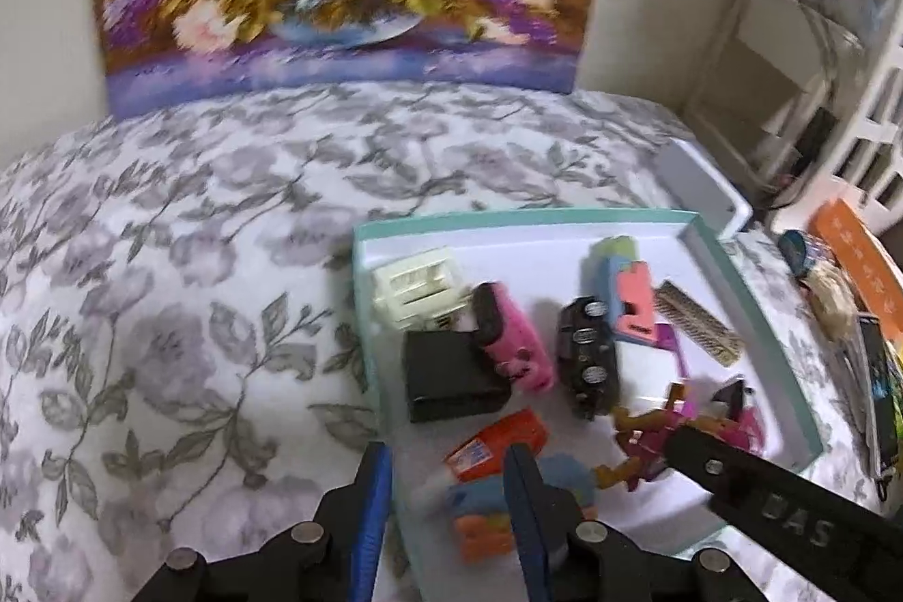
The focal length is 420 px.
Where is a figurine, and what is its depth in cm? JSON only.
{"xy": [507, 335], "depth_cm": 19.8}
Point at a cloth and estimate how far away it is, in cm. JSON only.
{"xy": [132, 372], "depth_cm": 21.1}
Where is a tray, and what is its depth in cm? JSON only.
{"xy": [538, 252], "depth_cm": 29.0}
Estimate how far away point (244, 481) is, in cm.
19.3
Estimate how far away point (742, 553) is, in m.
0.20
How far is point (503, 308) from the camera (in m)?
0.21
